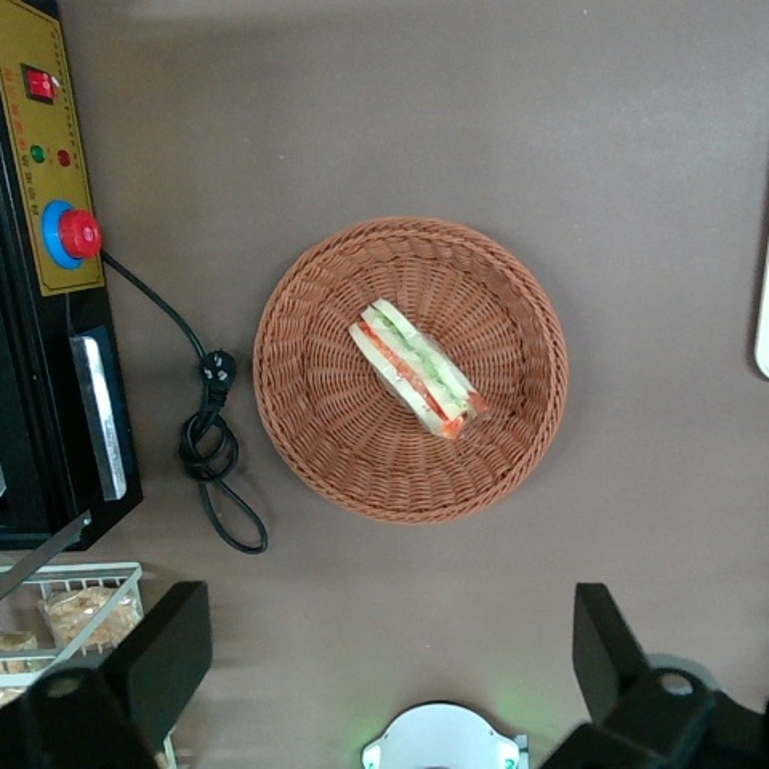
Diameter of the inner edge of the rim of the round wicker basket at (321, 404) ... 27.5 centimetres
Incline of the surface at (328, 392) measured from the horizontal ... 2 degrees
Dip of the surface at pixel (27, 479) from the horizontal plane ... 7 degrees
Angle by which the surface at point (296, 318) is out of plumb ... 32 degrees
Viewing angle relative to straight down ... 16 degrees
